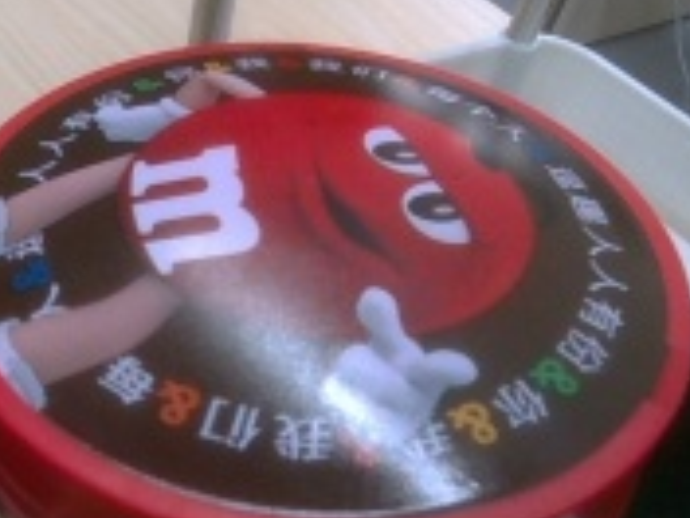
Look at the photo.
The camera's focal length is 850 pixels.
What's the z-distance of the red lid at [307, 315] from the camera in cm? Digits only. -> 7.2
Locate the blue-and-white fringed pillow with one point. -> can't see any blue-and-white fringed pillow
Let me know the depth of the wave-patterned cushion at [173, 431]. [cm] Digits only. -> not in this picture
